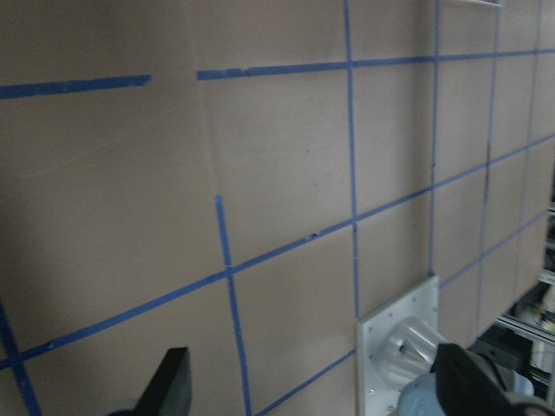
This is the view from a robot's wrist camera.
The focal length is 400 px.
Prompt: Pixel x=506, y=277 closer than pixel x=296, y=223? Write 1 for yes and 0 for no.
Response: 0

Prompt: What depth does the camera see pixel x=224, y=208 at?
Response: 19.6 in

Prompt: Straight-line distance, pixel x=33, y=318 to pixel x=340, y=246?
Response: 17.1 in

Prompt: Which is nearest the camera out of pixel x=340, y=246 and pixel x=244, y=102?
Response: Pixel x=244, y=102

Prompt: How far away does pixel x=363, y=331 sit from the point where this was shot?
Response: 28.8 in

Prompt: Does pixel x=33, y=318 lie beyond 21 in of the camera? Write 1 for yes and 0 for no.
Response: 0

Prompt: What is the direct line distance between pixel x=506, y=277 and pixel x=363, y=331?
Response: 26.3 in

